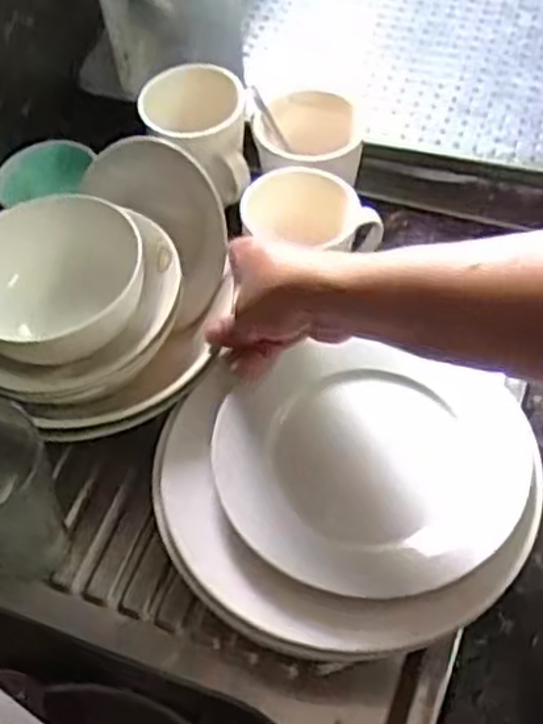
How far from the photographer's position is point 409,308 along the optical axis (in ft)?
1.49

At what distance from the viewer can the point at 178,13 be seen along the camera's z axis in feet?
2.40

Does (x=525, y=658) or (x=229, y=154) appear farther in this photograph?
(x=229, y=154)

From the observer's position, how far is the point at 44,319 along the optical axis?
1.990ft

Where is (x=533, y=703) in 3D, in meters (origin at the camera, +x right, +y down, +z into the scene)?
(0.165, 0.217, 0.518)

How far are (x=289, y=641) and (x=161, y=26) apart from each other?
53.1 centimetres

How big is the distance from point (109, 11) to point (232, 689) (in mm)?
575

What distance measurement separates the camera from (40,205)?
60.4 cm

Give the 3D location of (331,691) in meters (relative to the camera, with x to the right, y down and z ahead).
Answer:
(0.040, 0.217, 0.533)

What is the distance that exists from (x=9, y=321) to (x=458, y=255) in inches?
12.68

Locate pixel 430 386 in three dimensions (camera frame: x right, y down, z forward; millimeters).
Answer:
(108, 18, 574)

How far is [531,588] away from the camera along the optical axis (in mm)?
558

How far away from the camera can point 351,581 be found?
0.49 metres

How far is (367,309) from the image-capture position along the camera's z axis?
1.528ft

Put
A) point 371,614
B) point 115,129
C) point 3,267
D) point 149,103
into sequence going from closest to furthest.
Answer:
point 371,614, point 3,267, point 149,103, point 115,129

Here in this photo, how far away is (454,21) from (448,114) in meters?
0.13

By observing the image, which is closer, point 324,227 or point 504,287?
point 504,287

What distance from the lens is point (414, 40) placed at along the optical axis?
0.85 meters

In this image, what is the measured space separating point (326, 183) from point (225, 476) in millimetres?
242

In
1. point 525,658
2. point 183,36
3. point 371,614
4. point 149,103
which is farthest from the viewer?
point 183,36

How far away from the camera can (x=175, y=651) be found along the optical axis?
54.1 centimetres

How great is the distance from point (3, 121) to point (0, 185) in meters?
0.06

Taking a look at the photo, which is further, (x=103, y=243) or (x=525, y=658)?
(x=103, y=243)
